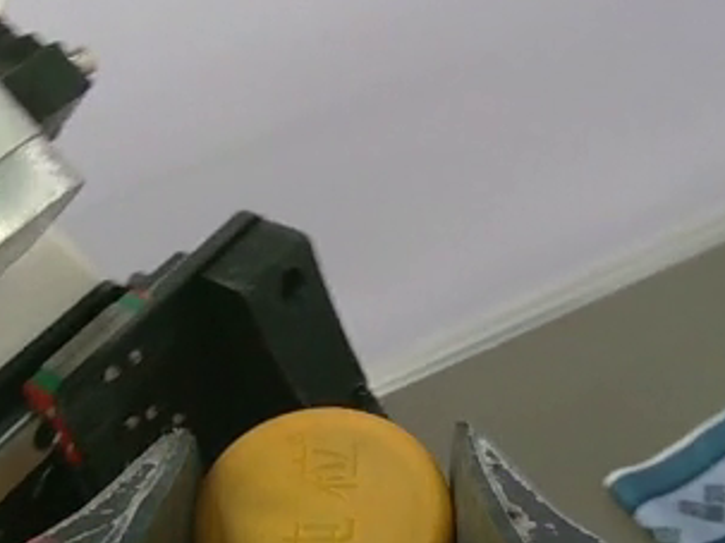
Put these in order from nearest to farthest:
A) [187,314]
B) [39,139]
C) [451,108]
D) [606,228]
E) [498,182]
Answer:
[39,139] < [187,314] < [451,108] < [498,182] < [606,228]

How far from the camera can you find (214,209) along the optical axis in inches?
28.56

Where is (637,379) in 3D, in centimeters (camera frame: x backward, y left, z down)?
(-72.9, -21.4, 8.4)

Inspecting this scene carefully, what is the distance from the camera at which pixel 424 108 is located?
732 millimetres

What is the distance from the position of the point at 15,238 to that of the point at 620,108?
2.352ft

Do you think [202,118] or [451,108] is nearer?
[202,118]

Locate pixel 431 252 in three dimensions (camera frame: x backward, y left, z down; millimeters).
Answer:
(-817, -60, -16)

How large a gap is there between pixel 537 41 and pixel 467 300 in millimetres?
245

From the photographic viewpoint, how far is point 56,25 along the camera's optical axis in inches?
23.97

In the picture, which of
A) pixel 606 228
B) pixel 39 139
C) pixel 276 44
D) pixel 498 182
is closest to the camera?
pixel 39 139

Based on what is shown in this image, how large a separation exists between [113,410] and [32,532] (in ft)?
0.095

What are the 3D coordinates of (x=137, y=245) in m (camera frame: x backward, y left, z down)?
(-0.723, 0.173, -0.020)

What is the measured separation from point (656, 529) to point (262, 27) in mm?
432

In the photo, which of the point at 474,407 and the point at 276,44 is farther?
the point at 474,407

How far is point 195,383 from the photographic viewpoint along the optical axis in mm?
192

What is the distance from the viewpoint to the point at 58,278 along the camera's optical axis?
178 mm

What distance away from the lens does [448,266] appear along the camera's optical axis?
2.728ft

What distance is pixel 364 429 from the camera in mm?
146

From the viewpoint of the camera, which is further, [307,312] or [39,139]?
[307,312]

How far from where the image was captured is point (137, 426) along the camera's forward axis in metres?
0.182

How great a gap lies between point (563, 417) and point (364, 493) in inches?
23.97

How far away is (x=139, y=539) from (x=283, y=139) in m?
0.626

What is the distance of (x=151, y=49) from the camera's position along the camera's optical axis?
0.638 metres
